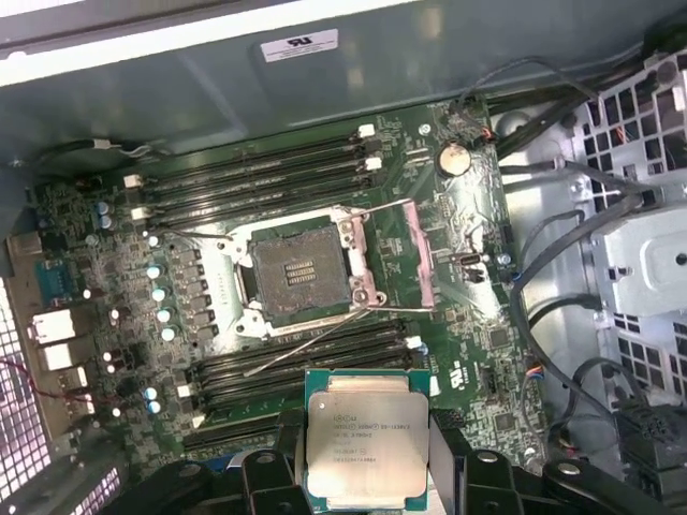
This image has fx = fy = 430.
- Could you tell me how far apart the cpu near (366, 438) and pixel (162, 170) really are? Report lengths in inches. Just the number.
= 8.6
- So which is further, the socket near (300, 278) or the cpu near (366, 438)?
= socket
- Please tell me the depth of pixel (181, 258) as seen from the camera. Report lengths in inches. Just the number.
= 10.8
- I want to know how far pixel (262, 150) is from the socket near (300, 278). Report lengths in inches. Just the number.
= 3.4
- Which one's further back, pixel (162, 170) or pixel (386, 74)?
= pixel (162, 170)
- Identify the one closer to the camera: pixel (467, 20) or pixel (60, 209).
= pixel (467, 20)
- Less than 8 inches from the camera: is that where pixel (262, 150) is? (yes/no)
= no
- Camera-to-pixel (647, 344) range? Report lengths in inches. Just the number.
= 10.6
